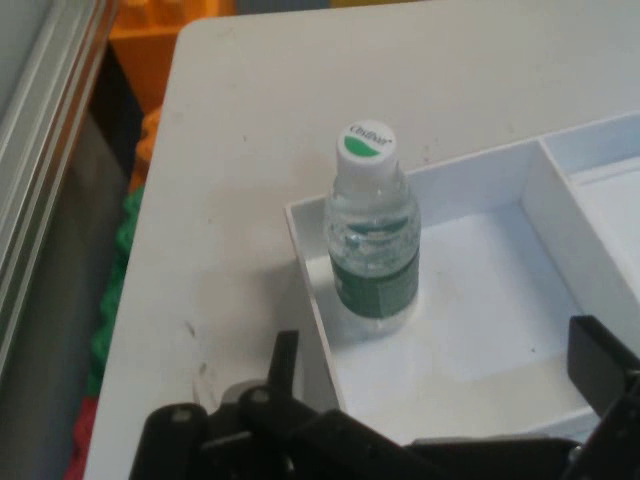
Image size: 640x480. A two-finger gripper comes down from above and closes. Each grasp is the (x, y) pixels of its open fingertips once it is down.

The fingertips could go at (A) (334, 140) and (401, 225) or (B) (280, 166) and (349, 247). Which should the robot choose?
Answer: A

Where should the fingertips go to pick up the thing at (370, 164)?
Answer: [[324, 192], [405, 155]]

